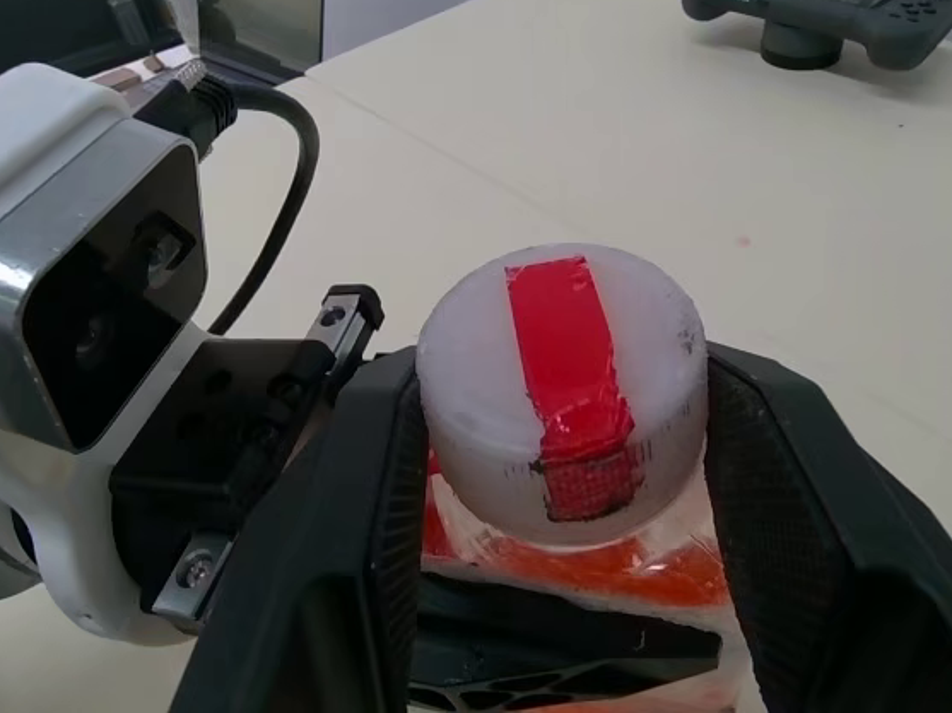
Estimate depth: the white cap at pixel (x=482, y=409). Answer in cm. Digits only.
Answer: 8.2
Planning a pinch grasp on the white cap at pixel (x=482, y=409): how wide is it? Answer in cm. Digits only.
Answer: 3.6
